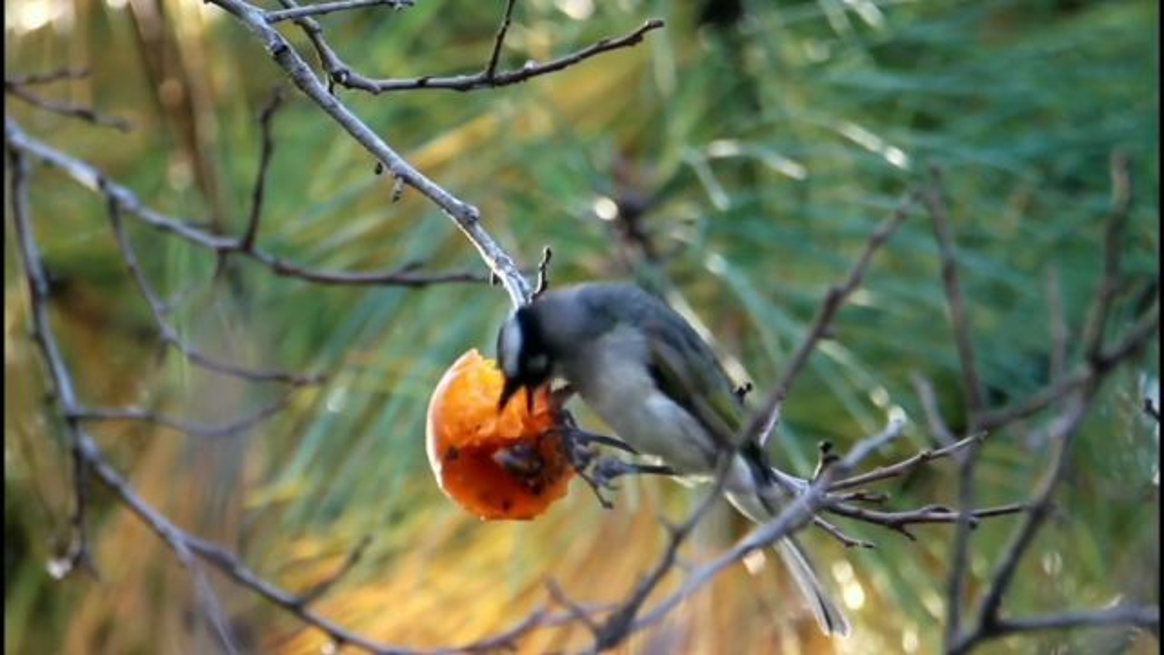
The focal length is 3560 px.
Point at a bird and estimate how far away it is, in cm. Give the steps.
Pixel: (653, 399)
Opposite edges: (541, 293), (846, 621)
Span in pixels = sqrt((846 - 541)**2 + (621 - 293)**2) = 448 px
Physical span ~ 16.4 cm
Depth = focal length * physical span / span in pixels = 3560 * 16.4 / 448 = 130.3 cm
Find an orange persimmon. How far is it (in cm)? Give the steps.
Pixel: (493, 444)
Opposite edges: (448, 370), (539, 513)
Span in pixels = sqrt((539 - 448)**2 + (513 - 370)**2) = 169 px
Physical span ~ 6.0 cm
Depth = focal length * physical span / span in pixels = 3560 * 6.0 / 169 = 126.4 cm
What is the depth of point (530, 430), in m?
1.26
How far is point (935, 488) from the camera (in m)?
1.68
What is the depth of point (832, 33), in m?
1.78
